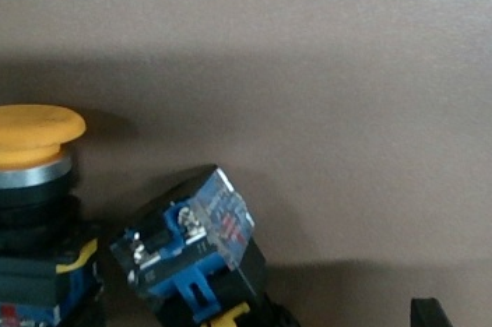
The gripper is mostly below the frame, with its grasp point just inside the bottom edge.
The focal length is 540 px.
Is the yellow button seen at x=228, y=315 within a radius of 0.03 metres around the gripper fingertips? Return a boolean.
true
